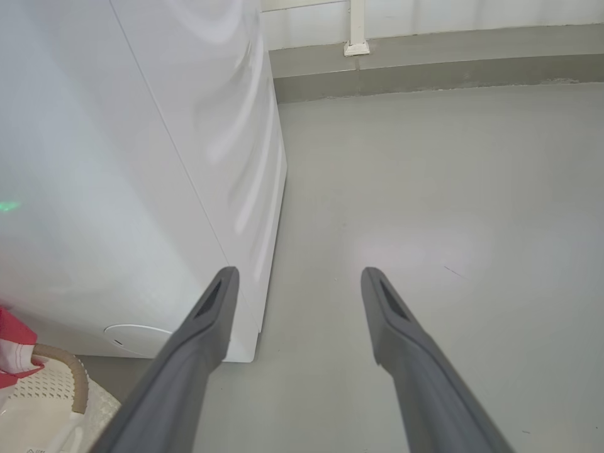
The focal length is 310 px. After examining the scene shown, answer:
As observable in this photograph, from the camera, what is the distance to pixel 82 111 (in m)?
0.148

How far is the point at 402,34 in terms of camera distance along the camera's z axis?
1.114 metres

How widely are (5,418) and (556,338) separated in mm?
778

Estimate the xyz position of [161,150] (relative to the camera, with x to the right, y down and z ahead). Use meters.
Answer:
(-0.092, -0.049, 0.202)

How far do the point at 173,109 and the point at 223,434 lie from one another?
1.220 feet

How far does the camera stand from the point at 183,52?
237 mm

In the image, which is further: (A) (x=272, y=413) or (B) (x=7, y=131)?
(A) (x=272, y=413)

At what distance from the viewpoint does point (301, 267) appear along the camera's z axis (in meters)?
0.535

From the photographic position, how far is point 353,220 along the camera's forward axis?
23.76 inches

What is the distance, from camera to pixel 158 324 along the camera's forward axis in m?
0.317

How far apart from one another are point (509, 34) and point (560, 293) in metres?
0.928

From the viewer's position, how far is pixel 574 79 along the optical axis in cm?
87.8

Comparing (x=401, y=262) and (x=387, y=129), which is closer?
(x=401, y=262)

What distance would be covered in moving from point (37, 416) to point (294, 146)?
0.724m

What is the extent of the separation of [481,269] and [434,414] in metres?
0.510

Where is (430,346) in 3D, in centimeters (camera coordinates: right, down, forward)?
(3.1, 2.9, 7.4)

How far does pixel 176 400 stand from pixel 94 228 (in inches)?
7.73

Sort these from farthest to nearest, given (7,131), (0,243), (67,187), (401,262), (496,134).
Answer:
(496,134) → (401,262) → (0,243) → (67,187) → (7,131)

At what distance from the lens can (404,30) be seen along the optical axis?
1.109 meters

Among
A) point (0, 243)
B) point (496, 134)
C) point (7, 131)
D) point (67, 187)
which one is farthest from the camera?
point (496, 134)

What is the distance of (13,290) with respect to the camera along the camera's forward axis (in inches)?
11.10

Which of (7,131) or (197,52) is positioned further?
(197,52)

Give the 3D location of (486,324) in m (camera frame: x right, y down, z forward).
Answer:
(0.259, 0.139, 0.431)
